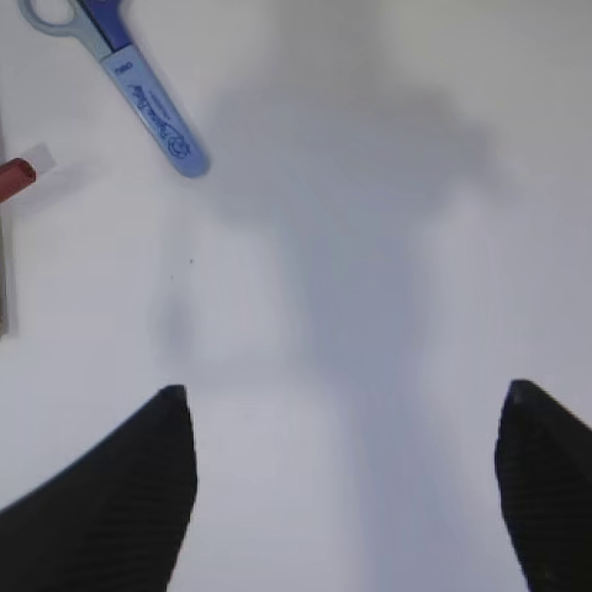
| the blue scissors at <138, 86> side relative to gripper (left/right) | left |
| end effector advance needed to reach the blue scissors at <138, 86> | 0.21 meters |
